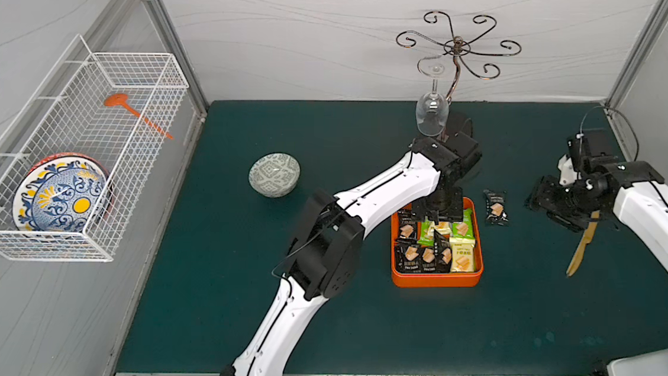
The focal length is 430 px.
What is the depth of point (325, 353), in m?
0.832
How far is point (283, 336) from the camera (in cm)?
61.3
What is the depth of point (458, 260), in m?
0.906
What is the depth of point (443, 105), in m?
0.909
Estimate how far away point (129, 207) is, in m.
0.639
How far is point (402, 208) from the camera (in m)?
0.668
